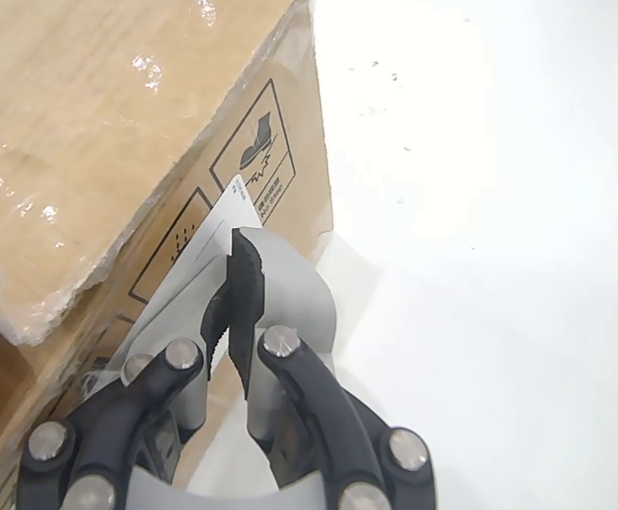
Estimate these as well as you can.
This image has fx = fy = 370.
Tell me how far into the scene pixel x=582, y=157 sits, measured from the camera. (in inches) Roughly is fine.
10 inches
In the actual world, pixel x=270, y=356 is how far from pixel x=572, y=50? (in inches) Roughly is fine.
13 inches
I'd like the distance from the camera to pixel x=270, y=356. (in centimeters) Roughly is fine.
8 centimeters
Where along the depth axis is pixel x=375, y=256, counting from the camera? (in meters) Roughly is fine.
0.24 meters
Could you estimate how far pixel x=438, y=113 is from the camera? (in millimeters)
273 millimeters
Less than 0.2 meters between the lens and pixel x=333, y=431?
yes
